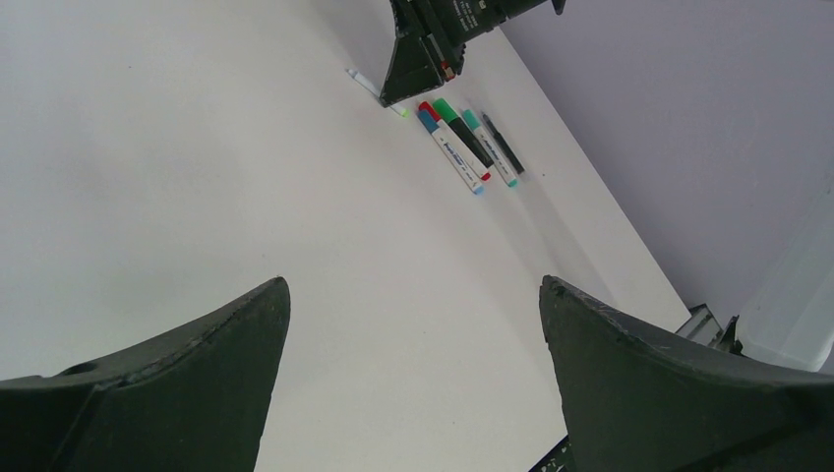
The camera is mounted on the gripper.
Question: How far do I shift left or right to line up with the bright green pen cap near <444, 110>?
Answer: 0.034 metres to the right

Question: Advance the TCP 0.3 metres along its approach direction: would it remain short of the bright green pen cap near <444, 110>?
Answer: yes

